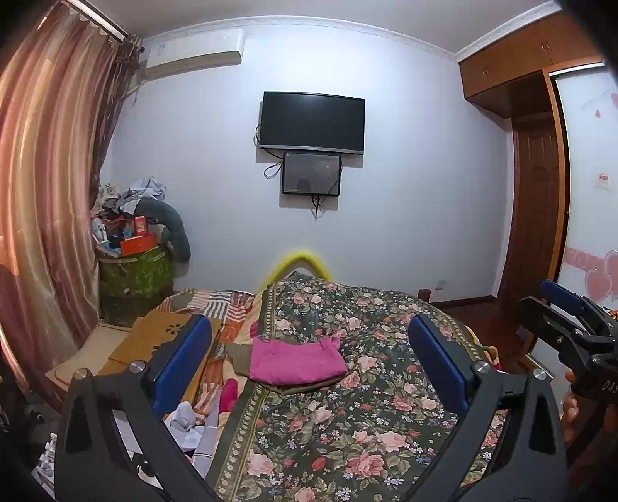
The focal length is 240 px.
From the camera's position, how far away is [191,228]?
1.620 metres

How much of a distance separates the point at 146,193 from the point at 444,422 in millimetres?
1940

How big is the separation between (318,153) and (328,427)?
1.543m

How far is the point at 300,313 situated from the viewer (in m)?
0.859

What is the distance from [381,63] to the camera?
1.446 meters

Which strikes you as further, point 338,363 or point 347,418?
point 338,363

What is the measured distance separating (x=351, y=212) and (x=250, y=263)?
2.742ft

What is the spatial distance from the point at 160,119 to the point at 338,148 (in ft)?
4.686

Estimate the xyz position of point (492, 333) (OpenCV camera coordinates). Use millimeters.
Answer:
(1585, 730, 1517)

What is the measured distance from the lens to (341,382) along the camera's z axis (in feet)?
1.670

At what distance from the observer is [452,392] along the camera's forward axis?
68 millimetres

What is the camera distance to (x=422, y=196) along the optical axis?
1.740 m

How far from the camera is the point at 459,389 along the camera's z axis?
6.4 cm

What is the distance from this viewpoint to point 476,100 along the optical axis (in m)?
1.499

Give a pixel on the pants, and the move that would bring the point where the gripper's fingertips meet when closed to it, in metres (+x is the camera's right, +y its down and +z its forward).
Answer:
[296,361], offset (-0.039, 0.273, 0.468)

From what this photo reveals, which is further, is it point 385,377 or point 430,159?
point 430,159

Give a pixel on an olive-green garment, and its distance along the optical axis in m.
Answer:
[240, 357], 0.601 m

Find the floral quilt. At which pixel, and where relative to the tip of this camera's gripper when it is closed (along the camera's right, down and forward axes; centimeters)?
(348, 425), offset (7.2, 29.9, 22.4)

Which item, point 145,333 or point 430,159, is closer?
point 145,333

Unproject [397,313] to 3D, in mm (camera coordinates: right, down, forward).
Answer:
(328, 244, 833)
